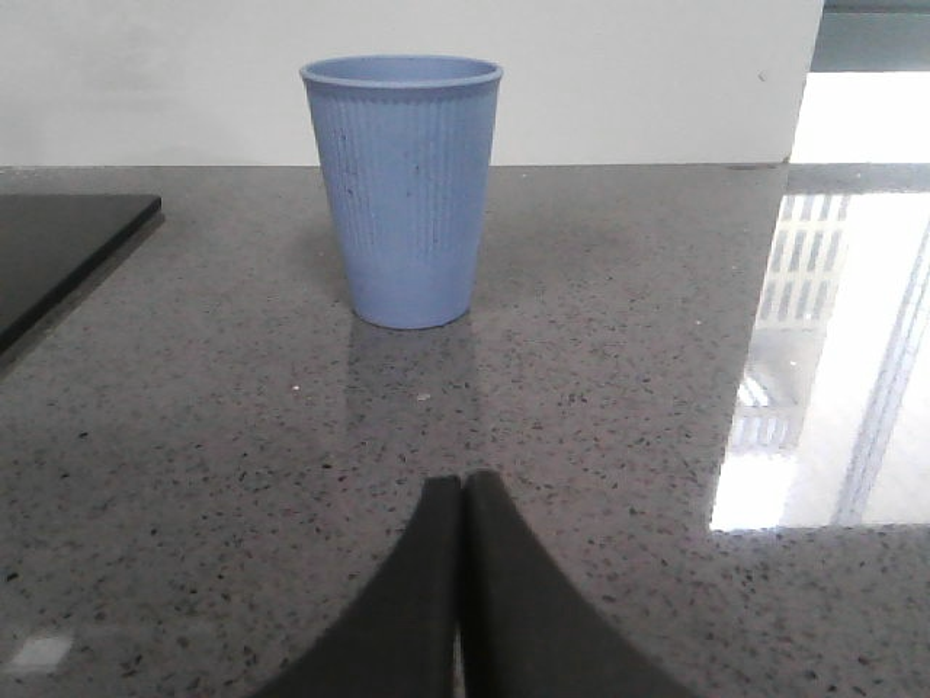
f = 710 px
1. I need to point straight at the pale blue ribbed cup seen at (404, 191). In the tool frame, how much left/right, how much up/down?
1.0 in to the left, then 0.9 in up
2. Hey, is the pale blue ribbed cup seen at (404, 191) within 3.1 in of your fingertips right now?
No
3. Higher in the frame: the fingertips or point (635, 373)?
Point (635, 373)
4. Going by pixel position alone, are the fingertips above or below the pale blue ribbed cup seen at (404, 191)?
Below
